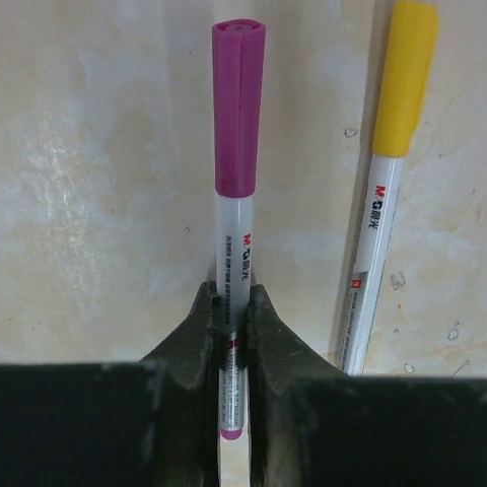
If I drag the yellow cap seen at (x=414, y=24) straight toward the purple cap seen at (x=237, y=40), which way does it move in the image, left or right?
left

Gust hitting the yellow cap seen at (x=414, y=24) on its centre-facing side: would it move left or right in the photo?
right

